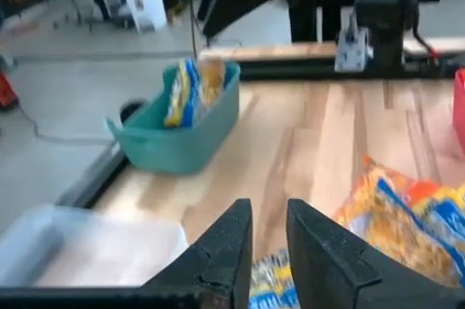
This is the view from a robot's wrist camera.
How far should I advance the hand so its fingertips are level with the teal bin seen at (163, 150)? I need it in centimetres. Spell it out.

thirty-three centimetres

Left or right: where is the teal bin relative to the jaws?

left

